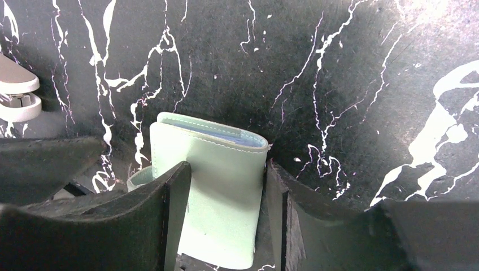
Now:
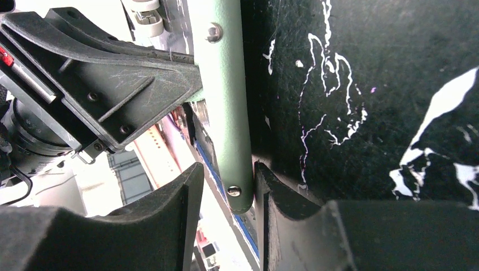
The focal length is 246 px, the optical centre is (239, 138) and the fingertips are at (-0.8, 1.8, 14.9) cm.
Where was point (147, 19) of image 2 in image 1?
[19, 100]
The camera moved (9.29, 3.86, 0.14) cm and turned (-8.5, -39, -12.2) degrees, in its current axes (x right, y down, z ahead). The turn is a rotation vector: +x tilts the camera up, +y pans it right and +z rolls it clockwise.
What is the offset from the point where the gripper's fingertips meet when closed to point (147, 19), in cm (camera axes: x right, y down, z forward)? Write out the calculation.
In image 1: (19, 100)
Lens distortion: small
Corrected for the turn = (19, 100) rotated by (8.5, 39, 12.2) degrees = (236, 55)
Disparity in x = 236 − 147 = 89 px
Pixels from centre = 236 − 239 = -3 px
Depth = (focal length × move right − pixels from centre × move ahead) ÷ disparity = (246 × 9.29 − (-3) × 0.14) ÷ 89 = (2285.34 − (-0.42)) ÷ 89 = 2285.76 ÷ 89 = 25.7 cm
Right of the camera ≈ -9.8 cm
Down from the camera ≈ -12.5 cm
Offset = (right, down, depth) − fingertips = (-9.8, -12.5, 25.7) − (-0.8, 1.8, 14.9) = (-9.0, -14.3, 10.8) cm
Would the fingertips close on that exact spot? no
